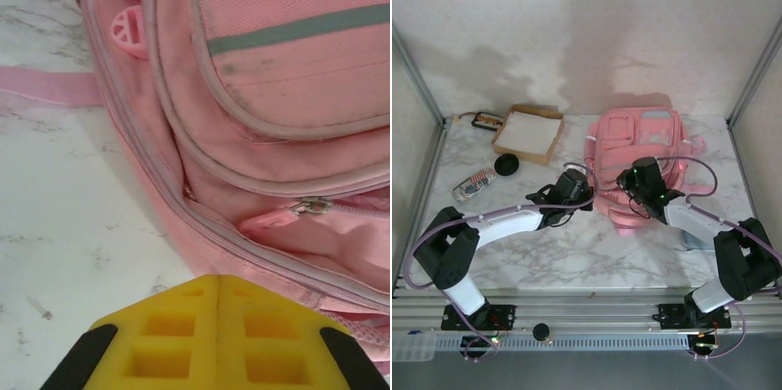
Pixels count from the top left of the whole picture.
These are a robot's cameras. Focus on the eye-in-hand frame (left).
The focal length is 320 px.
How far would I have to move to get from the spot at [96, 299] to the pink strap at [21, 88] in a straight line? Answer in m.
0.138 m
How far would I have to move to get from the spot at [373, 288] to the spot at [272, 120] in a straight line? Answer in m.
0.092 m
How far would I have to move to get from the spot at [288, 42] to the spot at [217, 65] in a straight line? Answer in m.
0.034 m
